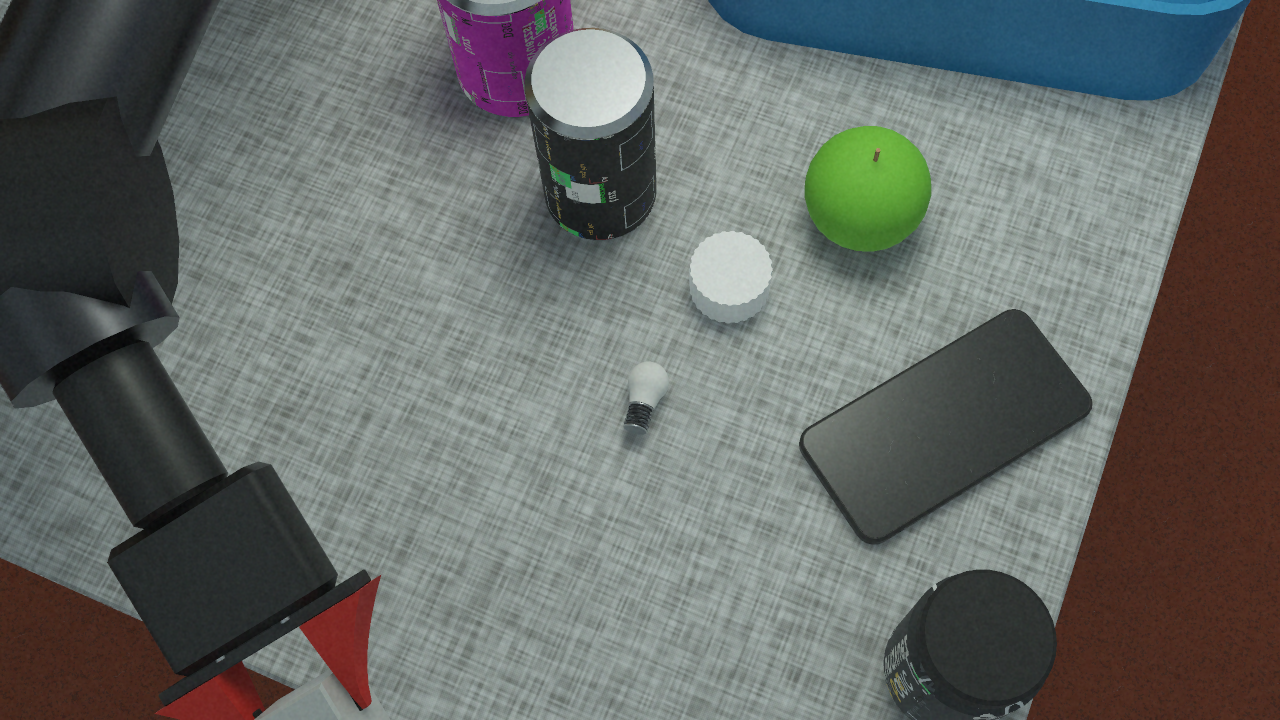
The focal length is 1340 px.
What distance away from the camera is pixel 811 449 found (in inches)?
28.48

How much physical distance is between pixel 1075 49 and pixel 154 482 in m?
0.553

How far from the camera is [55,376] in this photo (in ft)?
1.832

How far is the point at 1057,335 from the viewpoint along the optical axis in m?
0.753

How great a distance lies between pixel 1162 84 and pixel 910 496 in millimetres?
298

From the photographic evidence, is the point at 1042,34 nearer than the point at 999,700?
No

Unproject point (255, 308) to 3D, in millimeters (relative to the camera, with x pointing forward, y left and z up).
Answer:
(771, 221, 30)

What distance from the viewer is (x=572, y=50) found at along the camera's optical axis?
2.250 ft

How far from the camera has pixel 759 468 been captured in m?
0.729

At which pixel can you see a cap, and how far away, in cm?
[730,276], 74.4 cm

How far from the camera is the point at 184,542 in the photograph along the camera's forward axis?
0.566 meters

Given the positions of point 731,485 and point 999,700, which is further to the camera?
point 731,485

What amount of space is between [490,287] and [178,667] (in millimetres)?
288

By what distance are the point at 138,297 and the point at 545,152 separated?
23.0cm

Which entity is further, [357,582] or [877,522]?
[877,522]

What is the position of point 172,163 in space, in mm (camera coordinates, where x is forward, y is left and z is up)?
(808, 282, 118)

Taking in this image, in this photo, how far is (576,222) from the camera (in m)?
0.761

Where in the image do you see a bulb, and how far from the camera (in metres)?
(644, 395), 0.726 metres

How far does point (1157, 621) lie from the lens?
1612 mm
